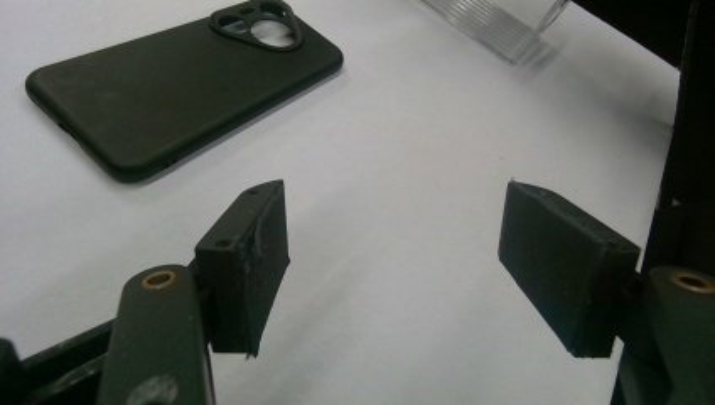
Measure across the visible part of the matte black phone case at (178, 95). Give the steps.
Actual span ~ 16.1 cm
Edges: (68, 131), (333, 45)
Span in the image = sqrt((333 - 68)**2 + (131 - 45)**2) = 279 px
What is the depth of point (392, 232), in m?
0.195
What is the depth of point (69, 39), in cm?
20.0
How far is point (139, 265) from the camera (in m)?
0.149
